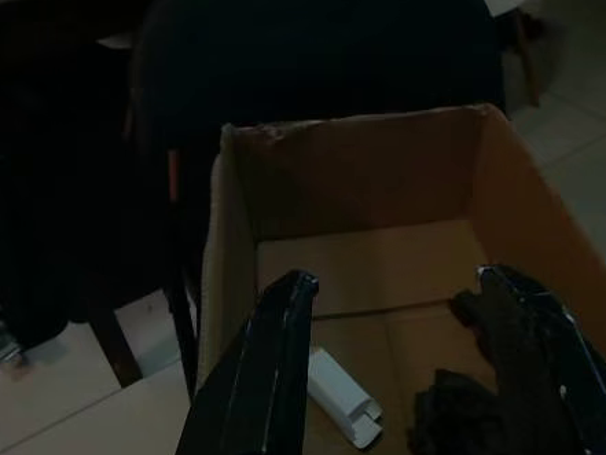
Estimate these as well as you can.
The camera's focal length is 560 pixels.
### Taking depth into account, what's the distance between the point at (221, 195) and the point at (14, 436)? Reply in plain English.
0.741 meters or so.

### Which of the two, the point at (275, 157) or the point at (14, 436), is further from the camera? Reply in plain English.
I'd go with the point at (14, 436).

### Depth of the point at (133, 362) from the viewer? Reply in plain English.
Roughly 1.041 meters.

### What is the distance between the camera and the point at (4, 397)? Reply in plain English.
1.076 meters, roughly.

### please estimate depth for the point at (462, 112)
Reply in plain English.
The camera is 0.617 meters from the point at (462, 112).

### Looking at this photo, what's the depth of the point at (451, 101)? Reply in plain English.
It's about 0.629 meters away.

### Is the point at (221, 195) at less than 1.2 meters from the camera? Yes or no?
yes

